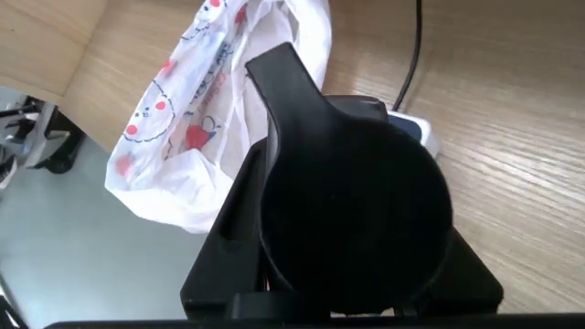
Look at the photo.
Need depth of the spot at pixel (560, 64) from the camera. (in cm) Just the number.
22.8
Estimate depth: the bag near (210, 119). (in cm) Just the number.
39.5
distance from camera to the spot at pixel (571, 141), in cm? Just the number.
21.4
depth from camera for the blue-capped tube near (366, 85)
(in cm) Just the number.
can't see any blue-capped tube
